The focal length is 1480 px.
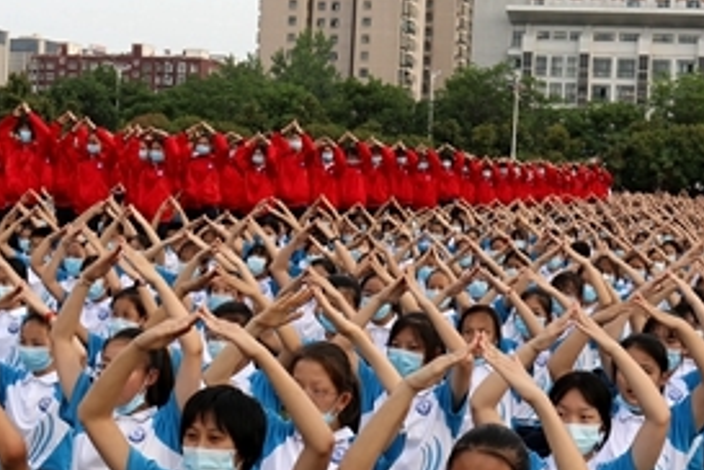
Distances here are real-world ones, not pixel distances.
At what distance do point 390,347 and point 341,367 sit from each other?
104 cm

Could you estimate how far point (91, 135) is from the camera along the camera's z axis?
1456 cm

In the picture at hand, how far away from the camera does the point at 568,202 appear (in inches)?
1045

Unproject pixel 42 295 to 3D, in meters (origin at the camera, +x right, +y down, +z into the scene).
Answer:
(-1.75, 0.34, 8.44)

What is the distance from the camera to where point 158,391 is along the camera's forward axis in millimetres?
5972

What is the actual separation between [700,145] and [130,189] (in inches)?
1162

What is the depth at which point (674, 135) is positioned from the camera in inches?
1659

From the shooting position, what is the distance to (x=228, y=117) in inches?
2100

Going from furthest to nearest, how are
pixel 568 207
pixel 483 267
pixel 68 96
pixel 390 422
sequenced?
1. pixel 68 96
2. pixel 568 207
3. pixel 483 267
4. pixel 390 422

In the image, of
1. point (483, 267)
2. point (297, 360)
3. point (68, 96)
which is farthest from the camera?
point (68, 96)

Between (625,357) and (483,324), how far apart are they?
241 centimetres

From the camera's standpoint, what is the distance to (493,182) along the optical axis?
2548 centimetres

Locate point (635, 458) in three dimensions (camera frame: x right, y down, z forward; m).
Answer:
(0.97, 0.76, 5.00)

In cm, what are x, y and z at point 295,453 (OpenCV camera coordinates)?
(-21, 80, 543)

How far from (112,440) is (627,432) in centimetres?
242

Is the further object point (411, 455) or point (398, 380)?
point (411, 455)

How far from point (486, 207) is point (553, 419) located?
56.8 ft

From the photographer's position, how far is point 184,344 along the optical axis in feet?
18.4

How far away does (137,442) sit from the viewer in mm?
5638

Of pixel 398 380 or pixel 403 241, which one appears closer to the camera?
pixel 398 380

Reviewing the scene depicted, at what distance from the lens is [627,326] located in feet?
25.7

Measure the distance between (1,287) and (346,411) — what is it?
357cm

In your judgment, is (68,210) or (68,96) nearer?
(68,210)
